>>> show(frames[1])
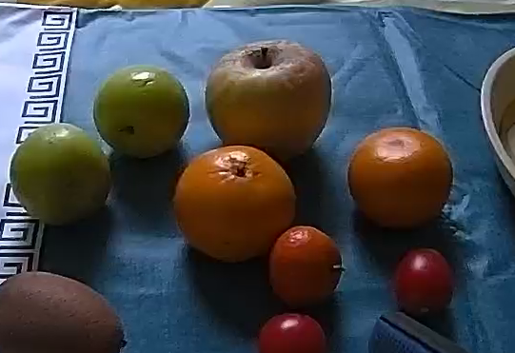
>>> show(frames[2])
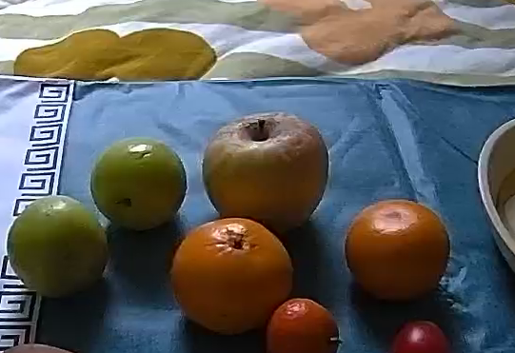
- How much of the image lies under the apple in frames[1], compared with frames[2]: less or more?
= more
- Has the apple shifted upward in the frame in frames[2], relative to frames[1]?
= no
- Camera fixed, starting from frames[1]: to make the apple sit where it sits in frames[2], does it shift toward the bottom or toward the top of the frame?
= toward the bottom
